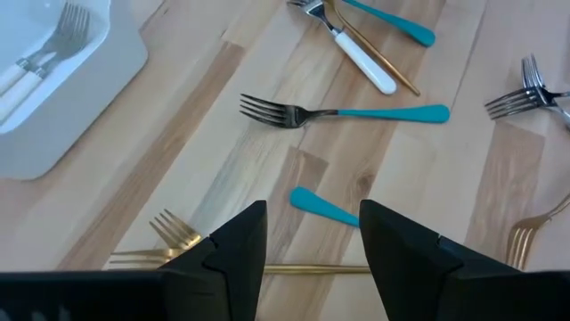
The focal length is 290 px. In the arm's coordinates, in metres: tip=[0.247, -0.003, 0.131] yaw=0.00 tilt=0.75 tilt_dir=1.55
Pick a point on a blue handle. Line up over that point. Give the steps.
Blue handle: at (307, 201)
Spot straight below the gripper: (298, 252)
Gap right in the image ~ 0.009 m
Gap up in the image ~ 0.041 m
Image right, in the arm's axes = (cos(yaw), sin(yaw)) = (cos(0.00), sin(0.00)) = (1.000, 0.000)
Image up, in the arm's axes = (-sin(yaw), cos(yaw)) = (0.000, 1.000)
Move = gap right * image right + gap up * image up = 0.009 * (1.000, 0.000) + 0.041 * (0.000, 1.000) = (0.009, 0.041) m
Goal = tip + move = (0.247, -0.003) + (0.009, 0.041) = (0.256, 0.038) m
Distance to move = sqrt(0.009**2 + 0.041**2) = 0.042 m
Lined up before the move (within 0.02 m)? 0.042 >= 0.02, so no
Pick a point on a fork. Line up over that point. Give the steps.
Fork: at (278, 115)
Spot straight below the gripper: (298, 252)
Gap right in the image ~ -0.017 m
Gap up in the image ~ 0.128 m
Image right, in the arm's axes = (cos(yaw), sin(yaw)) = (cos(0.00), sin(0.00)) = (1.000, 0.000)
Image up, in the arm's axes = (-sin(yaw), cos(yaw)) = (0.000, 1.000)
Move = gap right * image right + gap up * image up = -0.017 * (1.000, 0.000) + 0.128 * (0.000, 1.000) = (-0.017, 0.128) m
Goal = tip + move = (0.247, -0.003) + (-0.017, 0.128) = (0.230, 0.125) m
Distance to move = sqrt((-0.017)**2 + 0.128**2) = 0.129 m
Lined up before the move (within 0.02 m)? 0.129 >= 0.02, so no
